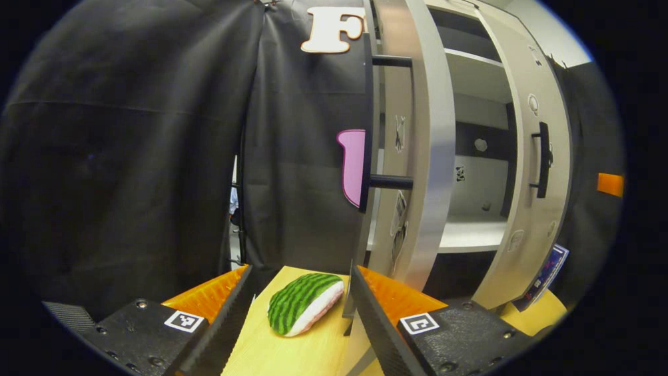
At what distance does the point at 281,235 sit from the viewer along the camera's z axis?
75.5 centimetres

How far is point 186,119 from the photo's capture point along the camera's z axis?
0.392 metres

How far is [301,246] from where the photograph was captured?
755mm

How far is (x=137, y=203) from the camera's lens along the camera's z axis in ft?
0.949

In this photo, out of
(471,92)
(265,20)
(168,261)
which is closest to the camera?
(168,261)

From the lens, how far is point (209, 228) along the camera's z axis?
1.700 ft

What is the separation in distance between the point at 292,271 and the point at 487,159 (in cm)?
81.9

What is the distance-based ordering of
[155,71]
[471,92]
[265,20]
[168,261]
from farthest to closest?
[265,20] > [471,92] > [168,261] > [155,71]

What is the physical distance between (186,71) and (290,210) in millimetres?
596

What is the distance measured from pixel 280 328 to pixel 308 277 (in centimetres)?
17.8

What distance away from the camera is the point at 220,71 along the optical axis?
463 millimetres

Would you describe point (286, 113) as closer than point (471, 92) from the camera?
No

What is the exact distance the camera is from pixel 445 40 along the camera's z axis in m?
0.432

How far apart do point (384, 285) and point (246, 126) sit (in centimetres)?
66.7

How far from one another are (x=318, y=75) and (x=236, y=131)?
353 millimetres

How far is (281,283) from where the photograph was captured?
0.659 meters

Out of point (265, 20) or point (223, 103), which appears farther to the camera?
point (265, 20)

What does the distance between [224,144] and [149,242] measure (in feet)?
1.210

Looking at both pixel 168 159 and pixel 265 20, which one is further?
pixel 265 20

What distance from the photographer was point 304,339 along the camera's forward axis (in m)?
0.400

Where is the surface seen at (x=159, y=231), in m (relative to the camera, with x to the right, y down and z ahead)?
(-0.375, 0.117, 0.342)

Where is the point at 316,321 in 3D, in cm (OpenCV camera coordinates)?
(-3.1, 37.4, 43.1)

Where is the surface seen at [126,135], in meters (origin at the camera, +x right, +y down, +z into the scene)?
(-0.404, -0.112, 0.255)
